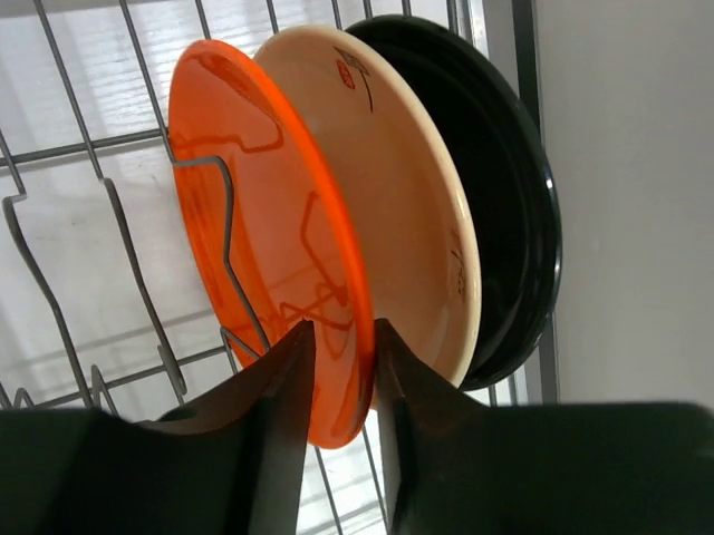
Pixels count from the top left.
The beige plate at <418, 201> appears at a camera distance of 5 in.
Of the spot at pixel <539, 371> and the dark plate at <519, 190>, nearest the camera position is the dark plate at <519, 190>.
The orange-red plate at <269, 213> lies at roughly 6 in from the camera.
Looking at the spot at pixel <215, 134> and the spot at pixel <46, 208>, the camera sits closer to the spot at pixel <215, 134>.
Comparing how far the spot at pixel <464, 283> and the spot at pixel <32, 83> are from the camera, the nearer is the spot at pixel <464, 283>.
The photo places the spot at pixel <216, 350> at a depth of 10 in.
